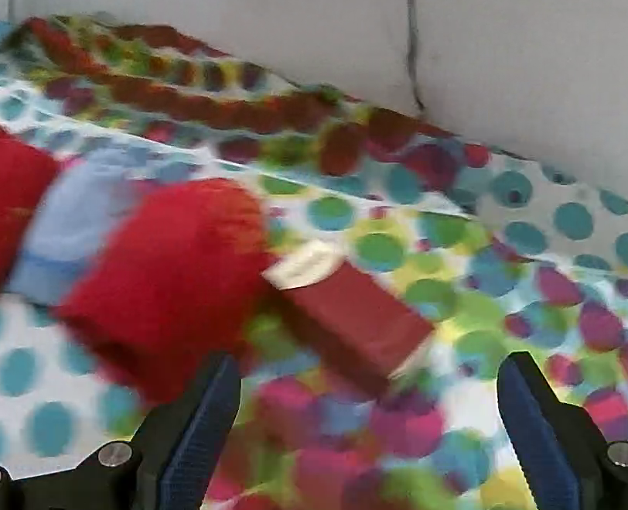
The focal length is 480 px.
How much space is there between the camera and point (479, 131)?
25.9 cm

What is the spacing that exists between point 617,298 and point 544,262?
44 mm

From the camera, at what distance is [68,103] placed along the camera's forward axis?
31.0 cm

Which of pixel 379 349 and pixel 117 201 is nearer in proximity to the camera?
pixel 379 349

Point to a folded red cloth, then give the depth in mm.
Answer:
(167, 284), 147 mm

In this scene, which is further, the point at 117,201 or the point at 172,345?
the point at 117,201

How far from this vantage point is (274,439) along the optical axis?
0.164m

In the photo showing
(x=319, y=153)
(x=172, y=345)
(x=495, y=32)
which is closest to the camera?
(x=172, y=345)

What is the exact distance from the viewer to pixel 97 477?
0.233 ft

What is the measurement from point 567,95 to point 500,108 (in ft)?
0.129

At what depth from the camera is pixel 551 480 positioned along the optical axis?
7.4 centimetres

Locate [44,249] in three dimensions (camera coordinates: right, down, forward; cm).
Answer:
(-11.7, -0.1, 18.2)

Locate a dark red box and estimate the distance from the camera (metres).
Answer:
(361,322), 0.162 metres

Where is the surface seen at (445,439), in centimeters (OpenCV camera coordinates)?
(4.7, 6.9, 16.1)

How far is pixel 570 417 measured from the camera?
0.266 ft

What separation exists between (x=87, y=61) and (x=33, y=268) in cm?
24.8

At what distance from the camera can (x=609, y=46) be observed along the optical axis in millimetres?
187

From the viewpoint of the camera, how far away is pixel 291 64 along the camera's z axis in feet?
0.947

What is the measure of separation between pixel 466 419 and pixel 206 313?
0.103 metres
